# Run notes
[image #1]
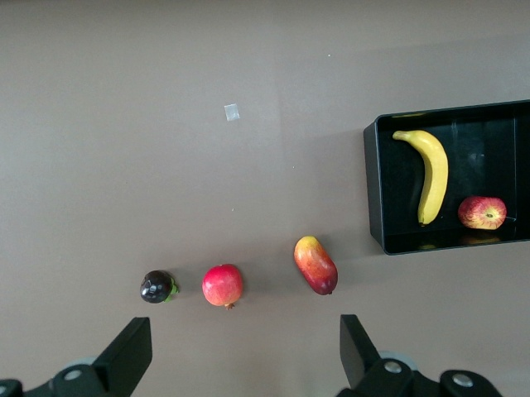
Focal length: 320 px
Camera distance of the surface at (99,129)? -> ~0.627 metres
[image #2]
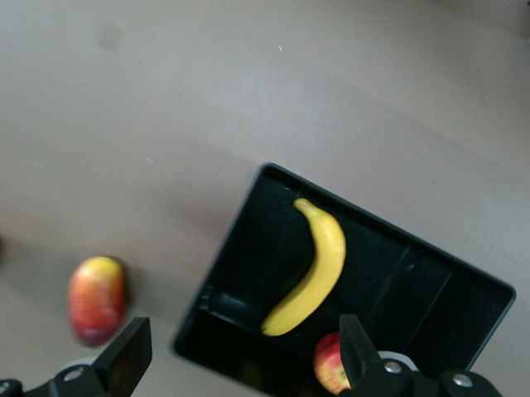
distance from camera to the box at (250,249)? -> ~0.444 metres
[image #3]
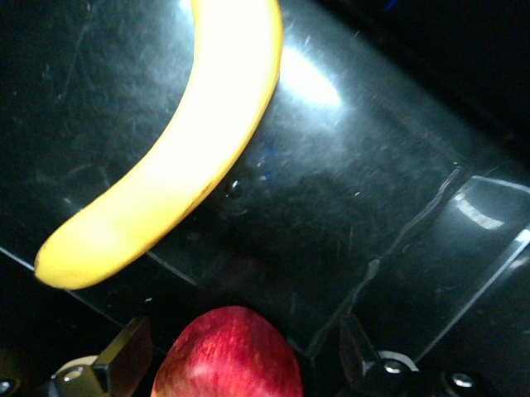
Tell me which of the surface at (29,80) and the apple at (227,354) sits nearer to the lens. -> the apple at (227,354)
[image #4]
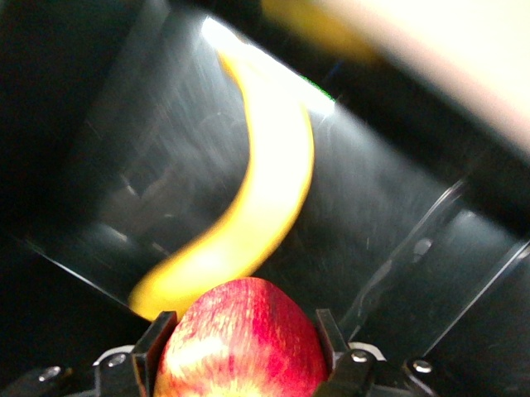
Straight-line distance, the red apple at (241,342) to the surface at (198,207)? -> ~0.135 metres
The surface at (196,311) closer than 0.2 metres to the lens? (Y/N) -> Y
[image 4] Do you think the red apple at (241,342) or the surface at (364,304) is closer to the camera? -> the red apple at (241,342)
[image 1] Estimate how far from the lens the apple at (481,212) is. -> ~0.583 metres
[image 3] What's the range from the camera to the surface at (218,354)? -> ~0.136 metres
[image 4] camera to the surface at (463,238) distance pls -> ~0.228 metres
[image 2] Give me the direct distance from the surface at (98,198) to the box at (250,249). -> ~0.216 metres
